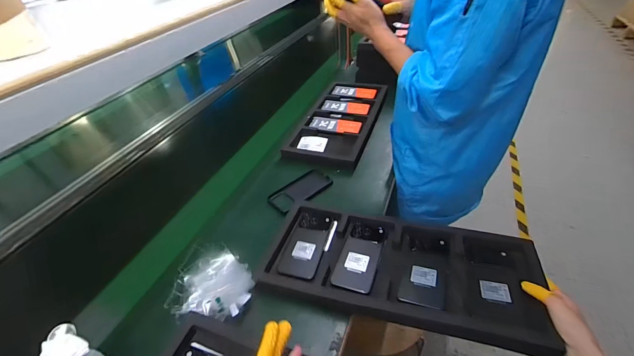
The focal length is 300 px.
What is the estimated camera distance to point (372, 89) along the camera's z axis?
45.15 inches

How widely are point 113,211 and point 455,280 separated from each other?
1.341 metres

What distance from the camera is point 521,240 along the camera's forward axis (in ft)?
1.842

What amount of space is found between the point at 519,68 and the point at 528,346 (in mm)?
445

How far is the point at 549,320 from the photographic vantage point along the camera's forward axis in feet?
1.429

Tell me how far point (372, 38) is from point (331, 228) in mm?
418

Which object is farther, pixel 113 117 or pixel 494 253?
pixel 113 117

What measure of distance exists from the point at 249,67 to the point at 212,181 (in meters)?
0.840

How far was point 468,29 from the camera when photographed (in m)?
0.455

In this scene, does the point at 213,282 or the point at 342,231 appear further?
the point at 342,231

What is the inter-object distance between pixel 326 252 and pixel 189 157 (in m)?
1.041

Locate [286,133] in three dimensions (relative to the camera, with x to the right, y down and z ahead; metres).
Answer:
(-0.100, -0.148, 1.012)

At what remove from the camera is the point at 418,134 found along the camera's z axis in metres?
0.688

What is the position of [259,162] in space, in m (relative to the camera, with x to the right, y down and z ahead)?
(-0.173, -0.048, 0.919)

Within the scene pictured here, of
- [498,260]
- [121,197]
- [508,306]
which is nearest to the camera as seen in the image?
[508,306]

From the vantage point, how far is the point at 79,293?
3.732ft

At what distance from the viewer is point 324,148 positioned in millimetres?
888

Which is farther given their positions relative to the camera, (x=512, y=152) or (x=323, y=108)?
(x=512, y=152)

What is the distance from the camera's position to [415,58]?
56.5cm

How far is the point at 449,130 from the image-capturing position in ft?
2.035

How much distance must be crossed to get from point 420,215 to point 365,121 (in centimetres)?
34.0

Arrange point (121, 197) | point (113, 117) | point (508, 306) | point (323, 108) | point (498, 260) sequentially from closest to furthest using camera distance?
point (508, 306)
point (498, 260)
point (323, 108)
point (121, 197)
point (113, 117)

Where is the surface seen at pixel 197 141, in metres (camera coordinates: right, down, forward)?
(-0.560, -0.170, 1.424)
